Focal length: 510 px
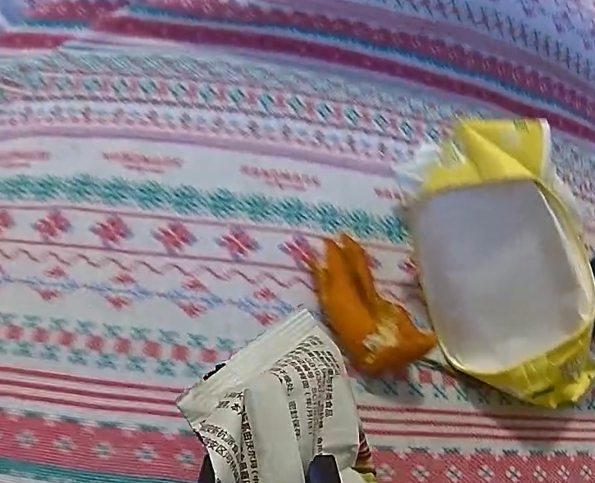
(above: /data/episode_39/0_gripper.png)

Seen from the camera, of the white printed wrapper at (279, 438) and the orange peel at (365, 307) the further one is the orange peel.
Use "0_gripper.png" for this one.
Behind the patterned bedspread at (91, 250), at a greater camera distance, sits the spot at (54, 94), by 7 centimetres.
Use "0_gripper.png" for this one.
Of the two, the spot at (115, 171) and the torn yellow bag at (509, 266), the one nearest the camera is the torn yellow bag at (509, 266).
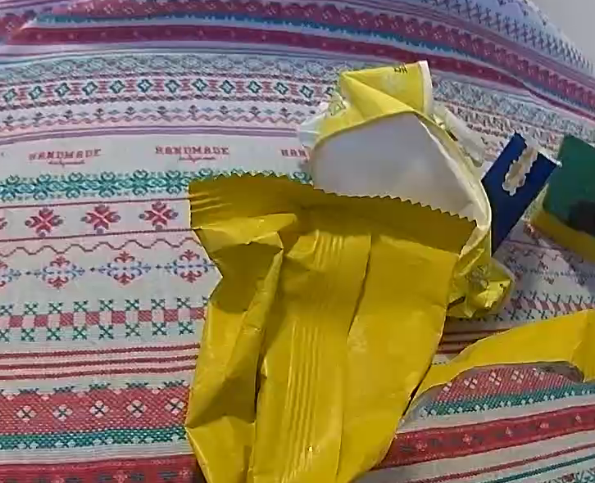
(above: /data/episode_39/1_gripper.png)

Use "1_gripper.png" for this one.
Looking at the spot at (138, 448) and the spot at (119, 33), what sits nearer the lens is the spot at (138, 448).
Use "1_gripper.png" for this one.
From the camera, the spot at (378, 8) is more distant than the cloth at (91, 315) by 17 centimetres.
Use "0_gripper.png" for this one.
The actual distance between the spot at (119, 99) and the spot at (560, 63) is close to 32 centimetres.
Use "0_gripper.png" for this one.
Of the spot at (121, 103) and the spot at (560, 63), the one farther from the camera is the spot at (560, 63).
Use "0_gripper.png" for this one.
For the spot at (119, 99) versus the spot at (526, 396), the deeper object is the spot at (119, 99).
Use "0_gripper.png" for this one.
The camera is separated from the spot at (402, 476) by 17 centimetres.
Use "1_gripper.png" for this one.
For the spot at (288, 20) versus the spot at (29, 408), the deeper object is the spot at (288, 20).
